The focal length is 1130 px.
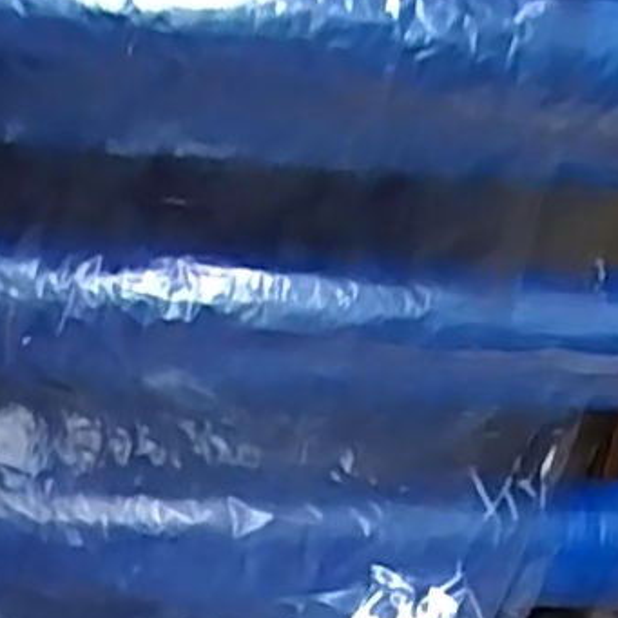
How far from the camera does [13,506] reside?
1.71 meters

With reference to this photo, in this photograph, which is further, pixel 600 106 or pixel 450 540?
pixel 450 540

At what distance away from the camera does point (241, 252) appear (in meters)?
1.62

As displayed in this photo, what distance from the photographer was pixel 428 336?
1.66m

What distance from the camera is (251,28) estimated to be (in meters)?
1.42

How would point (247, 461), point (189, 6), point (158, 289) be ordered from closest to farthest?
point (189, 6) → point (158, 289) → point (247, 461)

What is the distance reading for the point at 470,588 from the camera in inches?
71.37

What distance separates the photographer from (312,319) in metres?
1.64

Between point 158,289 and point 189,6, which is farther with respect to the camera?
point 158,289

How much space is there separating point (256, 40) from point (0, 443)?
733 millimetres

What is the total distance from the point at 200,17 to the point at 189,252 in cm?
33.3

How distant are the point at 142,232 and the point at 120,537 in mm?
499

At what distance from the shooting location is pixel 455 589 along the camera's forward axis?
5.829 ft

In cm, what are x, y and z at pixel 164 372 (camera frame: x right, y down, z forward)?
(-21.4, 9.3, 165.9)

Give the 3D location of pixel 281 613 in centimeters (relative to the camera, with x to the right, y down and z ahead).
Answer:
(-4.2, 48.5, 177.0)

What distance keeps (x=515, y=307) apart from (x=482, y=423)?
0.595ft

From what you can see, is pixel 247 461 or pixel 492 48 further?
pixel 247 461

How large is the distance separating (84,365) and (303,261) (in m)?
0.36

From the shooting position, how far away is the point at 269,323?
5.353ft

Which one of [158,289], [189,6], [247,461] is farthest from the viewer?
[247,461]

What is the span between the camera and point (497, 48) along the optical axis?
148.9 cm

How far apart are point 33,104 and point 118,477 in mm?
610

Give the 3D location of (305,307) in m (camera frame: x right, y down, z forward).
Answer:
(-0.006, -0.002, 1.621)
